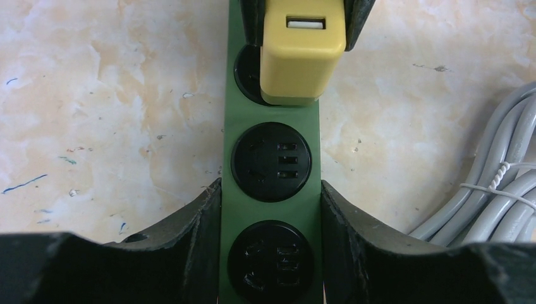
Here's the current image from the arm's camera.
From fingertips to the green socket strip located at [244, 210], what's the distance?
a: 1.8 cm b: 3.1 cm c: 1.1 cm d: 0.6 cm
b
